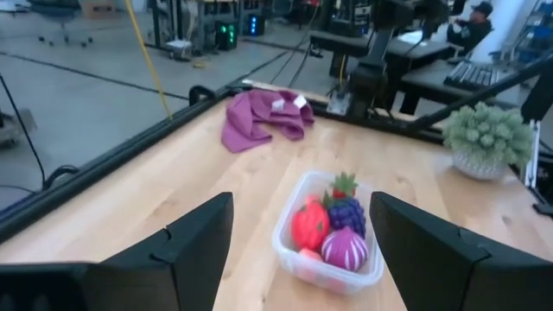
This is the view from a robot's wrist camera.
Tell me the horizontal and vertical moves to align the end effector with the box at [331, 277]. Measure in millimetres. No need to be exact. 43 millimeters right, 156 millimeters down.
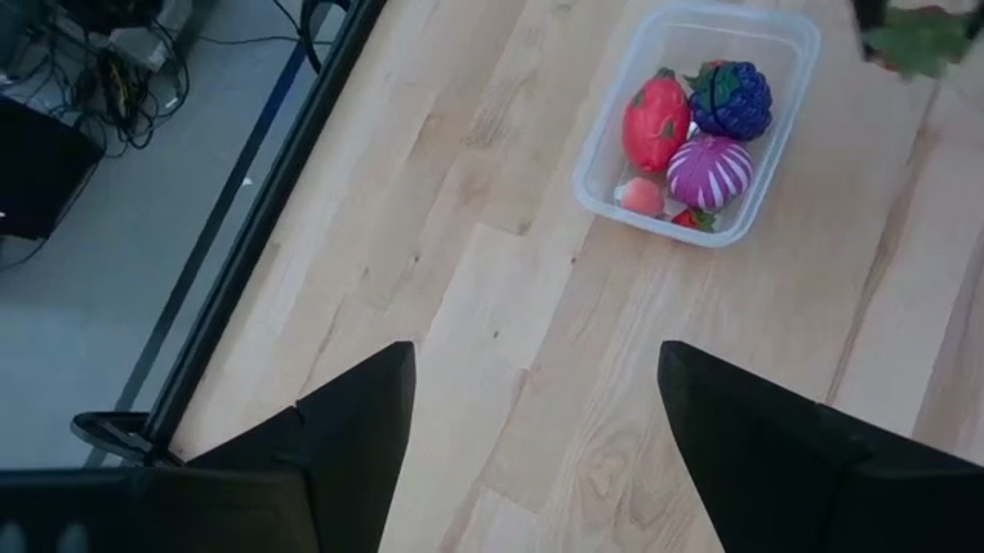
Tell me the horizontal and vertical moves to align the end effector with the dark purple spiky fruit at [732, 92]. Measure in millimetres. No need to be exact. 144 millimeters right, 61 millimeters up.
